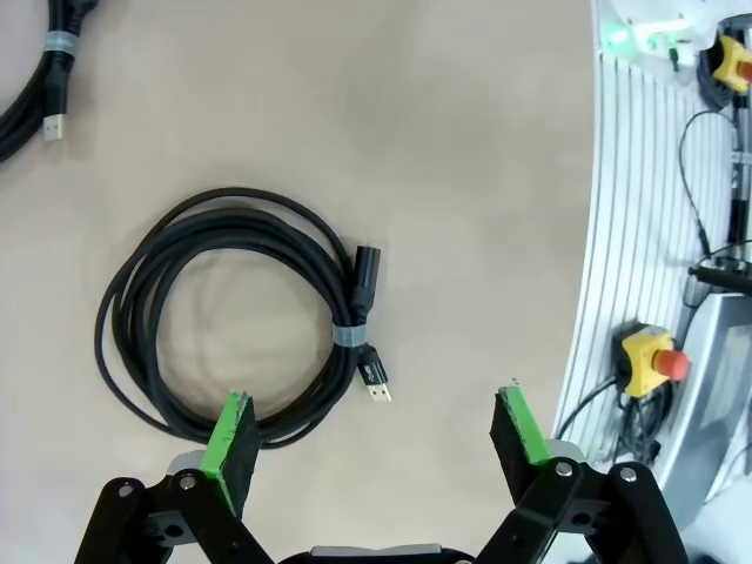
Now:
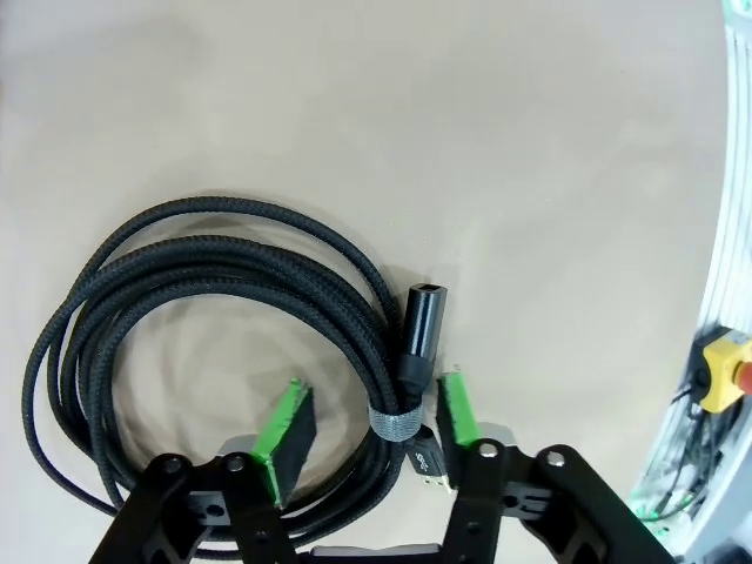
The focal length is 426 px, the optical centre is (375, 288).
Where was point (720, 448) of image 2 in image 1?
[656, 437]
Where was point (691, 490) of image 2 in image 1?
hidden
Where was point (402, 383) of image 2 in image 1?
[354, 308]
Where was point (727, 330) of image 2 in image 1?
[646, 326]
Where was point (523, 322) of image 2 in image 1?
[434, 279]
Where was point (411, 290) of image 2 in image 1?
[358, 246]
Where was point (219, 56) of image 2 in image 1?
[245, 107]
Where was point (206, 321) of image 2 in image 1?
[228, 271]
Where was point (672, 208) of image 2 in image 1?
[544, 204]
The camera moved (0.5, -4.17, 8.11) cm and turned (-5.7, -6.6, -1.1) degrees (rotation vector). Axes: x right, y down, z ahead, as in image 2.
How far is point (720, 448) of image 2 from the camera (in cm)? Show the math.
In image 1: (656, 437)
Lens distortion: too large to triangulate
Depth by eye ≈ 49.4 cm
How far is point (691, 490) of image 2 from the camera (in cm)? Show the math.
In image 1: hidden, so can't triangulate
Depth by eye ≈ 44.9 cm
